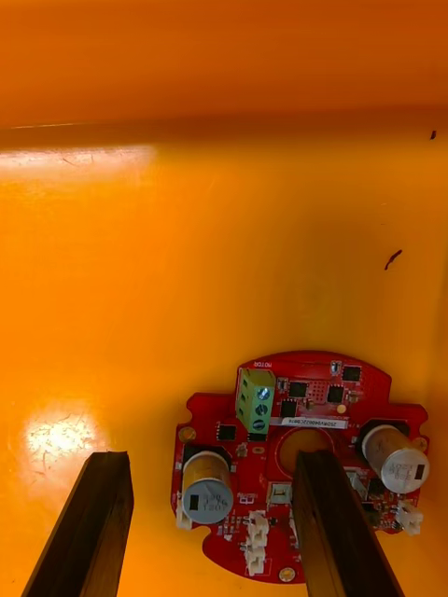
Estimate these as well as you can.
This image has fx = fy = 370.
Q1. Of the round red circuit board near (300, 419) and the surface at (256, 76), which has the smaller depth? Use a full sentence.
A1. Of the round red circuit board near (300, 419) and the surface at (256, 76), the one in front from the camera's view is the surface at (256, 76).

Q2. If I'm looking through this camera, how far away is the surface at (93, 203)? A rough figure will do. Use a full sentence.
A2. Seen from the camera, the surface at (93, 203) lies at a depth of 11 cm.

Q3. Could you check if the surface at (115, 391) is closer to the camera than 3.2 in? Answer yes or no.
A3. no

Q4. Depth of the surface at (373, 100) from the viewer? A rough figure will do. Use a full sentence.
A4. The z-distance from the camera to the surface at (373, 100) is 10 cm.

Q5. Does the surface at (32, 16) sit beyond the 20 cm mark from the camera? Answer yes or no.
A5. no

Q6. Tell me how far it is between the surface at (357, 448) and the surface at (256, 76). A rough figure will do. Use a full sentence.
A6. A straight line from the surface at (357, 448) to the surface at (256, 76) would be 12 cm long.

